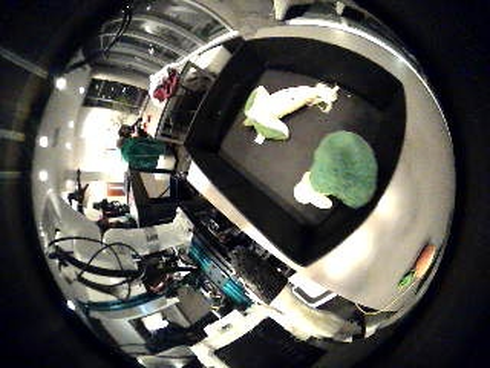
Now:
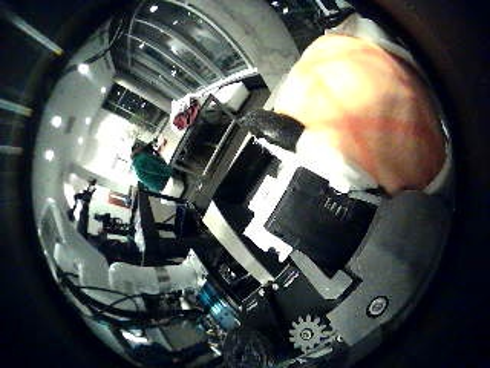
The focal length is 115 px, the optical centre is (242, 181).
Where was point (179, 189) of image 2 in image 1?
[171, 163]
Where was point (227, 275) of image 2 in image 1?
[211, 226]
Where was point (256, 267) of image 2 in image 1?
[236, 214]
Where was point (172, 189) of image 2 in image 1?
[163, 164]
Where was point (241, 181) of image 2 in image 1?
[211, 128]
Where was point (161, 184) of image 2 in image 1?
[153, 163]
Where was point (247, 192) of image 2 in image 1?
[222, 140]
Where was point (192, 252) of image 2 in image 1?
[178, 209]
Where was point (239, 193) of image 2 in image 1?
[212, 142]
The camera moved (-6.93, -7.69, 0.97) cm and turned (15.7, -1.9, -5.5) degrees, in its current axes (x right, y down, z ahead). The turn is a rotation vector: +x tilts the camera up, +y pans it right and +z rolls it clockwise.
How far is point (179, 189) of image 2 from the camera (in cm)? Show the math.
Match in image 1: (171, 163)
Lens distortion: too large to triangulate
Depth by eye ≈ 189.4 cm
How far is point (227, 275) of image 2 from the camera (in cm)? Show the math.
Match in image 1: (211, 226)
Lens distortion: too large to triangulate
Depth by eye ≈ 35.2 cm
